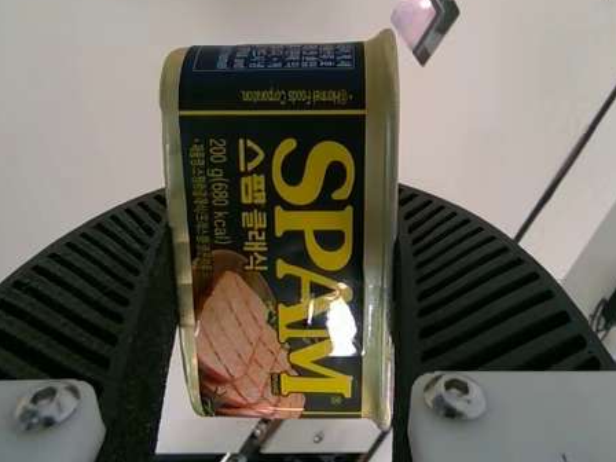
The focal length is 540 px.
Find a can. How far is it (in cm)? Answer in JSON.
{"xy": [279, 131], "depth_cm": 10.7}
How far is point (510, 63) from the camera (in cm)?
48.4
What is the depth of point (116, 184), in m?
0.276
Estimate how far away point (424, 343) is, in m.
0.084
